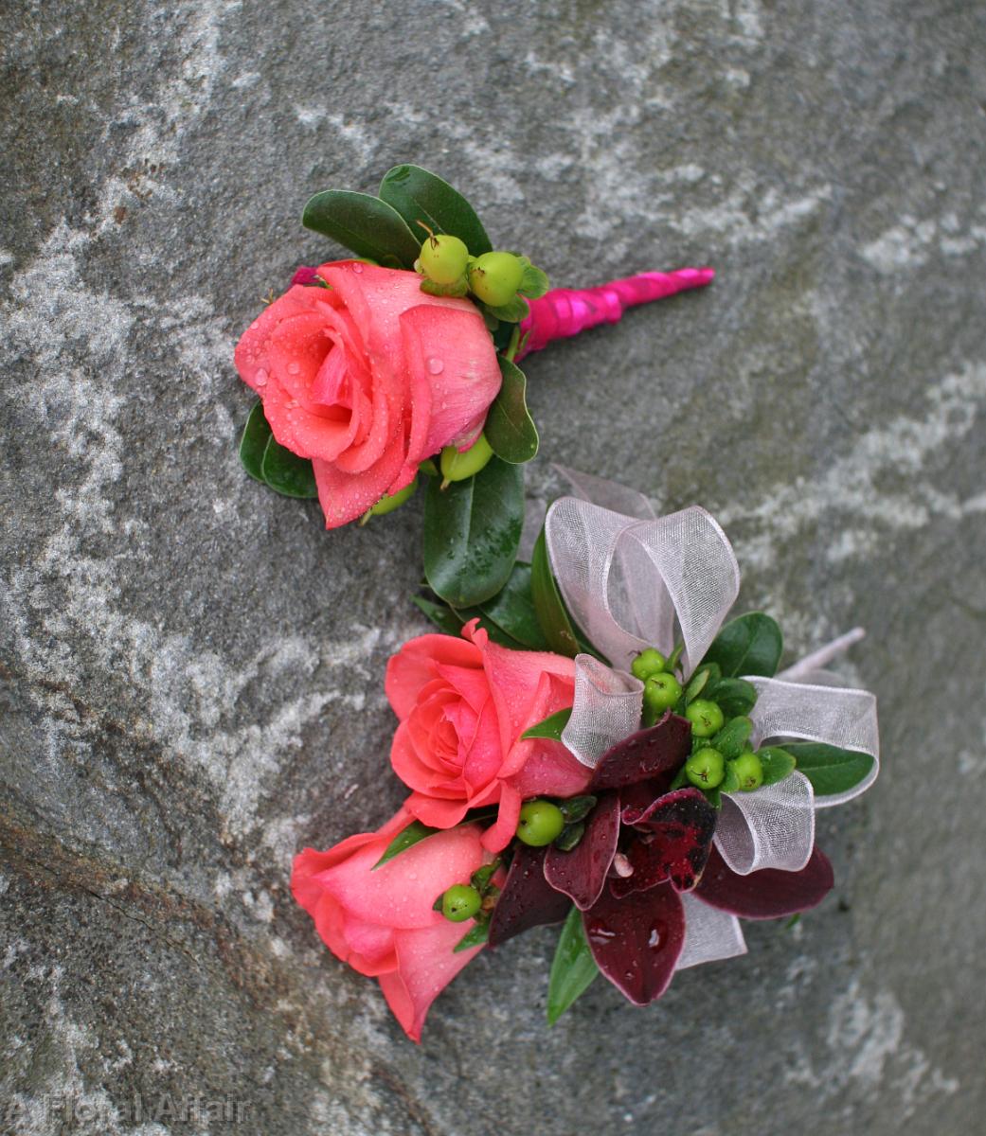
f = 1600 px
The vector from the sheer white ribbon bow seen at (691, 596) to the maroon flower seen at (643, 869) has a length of six centimetres.
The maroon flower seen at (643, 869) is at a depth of thirty-one centimetres.
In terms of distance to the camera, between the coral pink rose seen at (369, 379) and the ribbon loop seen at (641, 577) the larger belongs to the ribbon loop.
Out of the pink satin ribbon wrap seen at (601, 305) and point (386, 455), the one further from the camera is the pink satin ribbon wrap seen at (601, 305).
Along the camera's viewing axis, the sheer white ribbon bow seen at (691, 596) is thirty-two centimetres out.
